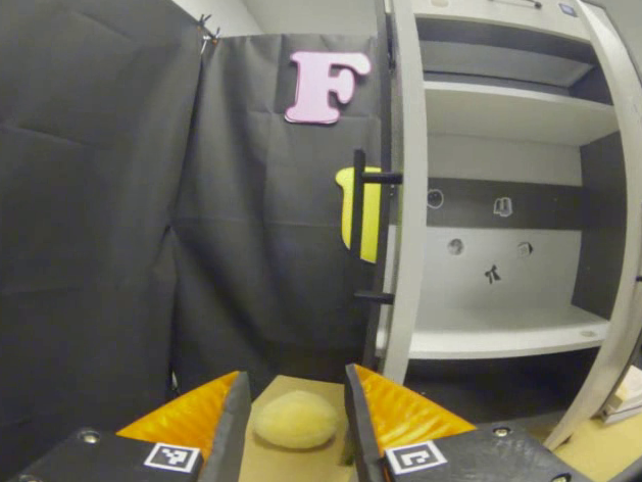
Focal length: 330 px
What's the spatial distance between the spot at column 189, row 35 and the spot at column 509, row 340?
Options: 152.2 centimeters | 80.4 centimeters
152.2 centimeters
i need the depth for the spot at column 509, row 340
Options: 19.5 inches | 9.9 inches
19.5 inches
